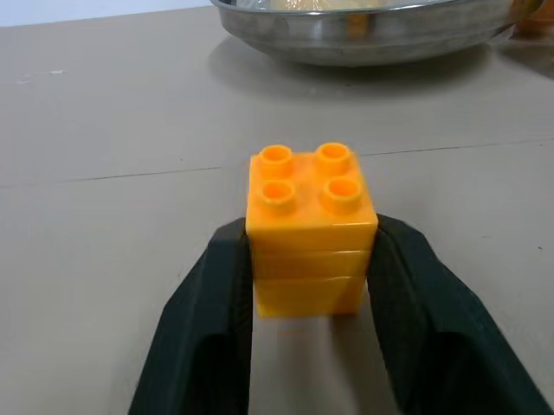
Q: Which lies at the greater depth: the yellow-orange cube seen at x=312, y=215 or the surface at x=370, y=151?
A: The surface at x=370, y=151 is the more distant one.
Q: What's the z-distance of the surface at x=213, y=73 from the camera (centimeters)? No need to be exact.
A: Around 26 cm.
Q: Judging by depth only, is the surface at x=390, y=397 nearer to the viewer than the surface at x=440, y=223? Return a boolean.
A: True
